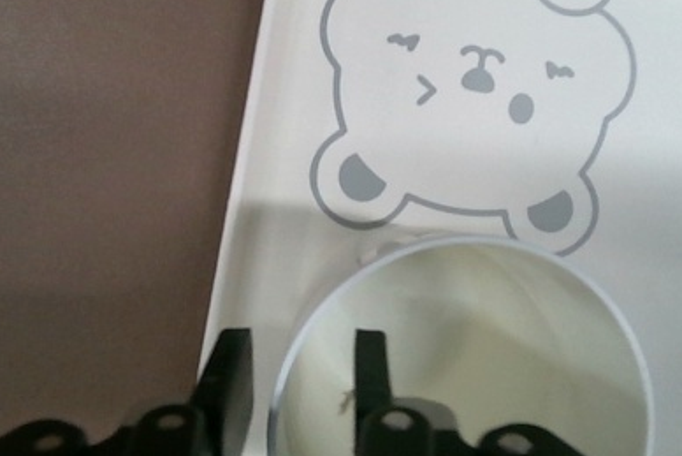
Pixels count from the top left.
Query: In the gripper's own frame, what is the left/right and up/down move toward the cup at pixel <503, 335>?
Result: Shift 0.057 meters to the right and 0.001 meters up.
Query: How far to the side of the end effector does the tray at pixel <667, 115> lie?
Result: About 0.117 meters to the right.
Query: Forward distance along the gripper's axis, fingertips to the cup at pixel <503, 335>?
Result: 0.036 meters forward.
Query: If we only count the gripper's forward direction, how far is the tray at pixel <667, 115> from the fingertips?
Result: That'd be 0.065 meters.
